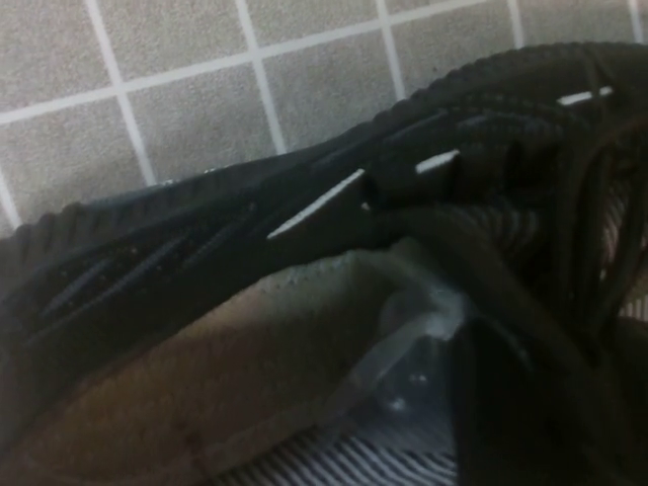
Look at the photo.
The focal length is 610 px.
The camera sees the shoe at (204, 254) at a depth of 13.1 centimeters.
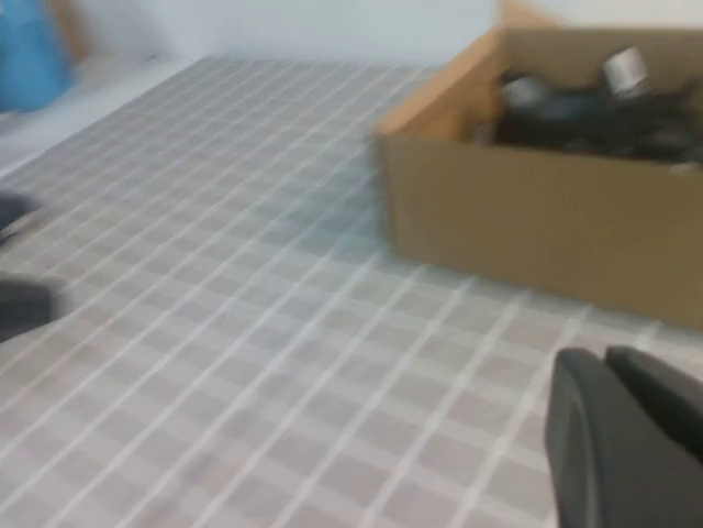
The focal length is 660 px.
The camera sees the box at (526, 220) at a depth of 47.9 centimeters.
